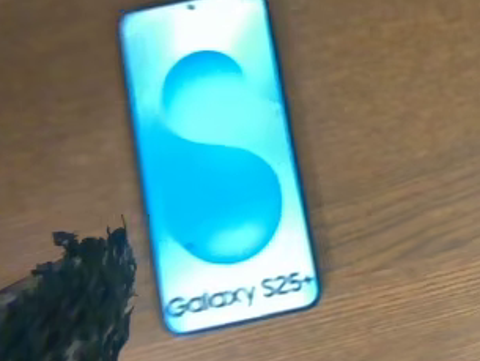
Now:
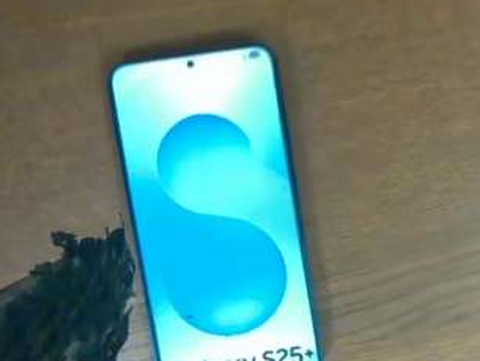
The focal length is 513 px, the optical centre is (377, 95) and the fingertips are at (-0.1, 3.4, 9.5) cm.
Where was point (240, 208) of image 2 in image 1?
[237, 137]
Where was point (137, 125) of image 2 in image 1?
[144, 64]
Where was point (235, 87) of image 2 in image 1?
[230, 25]
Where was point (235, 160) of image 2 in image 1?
[232, 91]
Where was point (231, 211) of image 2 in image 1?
[229, 140]
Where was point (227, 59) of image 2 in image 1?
[223, 0]
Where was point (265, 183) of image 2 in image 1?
[260, 112]
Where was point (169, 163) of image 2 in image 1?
[172, 97]
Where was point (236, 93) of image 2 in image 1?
[232, 30]
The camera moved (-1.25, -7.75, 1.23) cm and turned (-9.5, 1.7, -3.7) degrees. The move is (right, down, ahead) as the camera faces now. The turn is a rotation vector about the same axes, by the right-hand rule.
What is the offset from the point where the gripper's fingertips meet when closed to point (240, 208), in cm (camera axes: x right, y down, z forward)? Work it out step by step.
In image 1: (237, 137)
Lens distortion: small
Corrected for the turn = (237, 137) rotated by (9.5, -1.7, 3.7) degrees = (221, 42)
Shift in y = 42 - 208 = -166 px
Pixels from centre = 42 - 95 = -53 px
Depth = (focal length * move down - pixels from centre * move ahead) / shift = (513 * (-7.75) - (-53) * 1.23) / (-166) = (-3975.75 - (-65.19)) / (-166) = -3910.56 / (-166) = 23.6 cm
Right of the camera = (x - centre x) * depth / focal length = (240 - 377) * 23.6 / 513 = -6.3 cm
Down from the camera = (y - centre y) * depth / focal length = (208 - 95) * 23.6 / 513 = 5.2 cm
Offset = (right, down, depth) - fingertips = (-6.3, 5.2, 23.6) - (-0.1, 3.4, 9.5) = (-6.2, 1.8, 14.1) cm
If I closed now, would that point be between the fingertips? no
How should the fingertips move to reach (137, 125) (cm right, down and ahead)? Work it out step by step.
In image 1: (144, 64)
Lens distortion: small
Corrected for the turn = (144, 64) rotated by (9.5, -1.7, 3.7) degrees = (124, -40)
Shift in y = -40 - 125 = -165 px
Pixels from centre = -40 - 95 = -135 px
Depth = (focal length * move down - pixels from centre * move ahead) / shift = (513 * (-7.75) - (-135) * 1.23) / (-165) = (-3975.75 - (-166.05)) / (-165) = -3809.7 / (-165) = 23.1 cm
Right of the camera = (x - centre x) * depth / focal length = (137 - 377) * 23.1 / 513 = -10.8 cm
Down from the camera = (y - centre y) * depth / focal length = (125 - 95) * 23.1 / 513 = 1.4 cm
Offset = (right, down, depth) - fingertips = (-10.8, 1.4, 23.1) - (-0.1, 3.4, 9.5) = (-10.7, -2.0, 13.6) cm
If I closed now, would that point be between the fingertips? no
